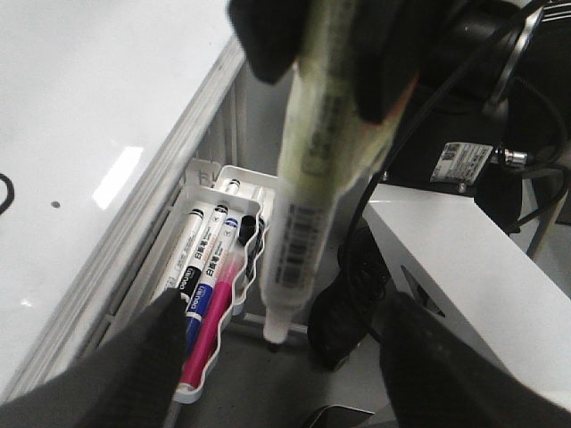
L/R of the marker at (194, 365) w.r.t. gripper: left
viewer distance to the marker at (194, 365) (metres): 0.34
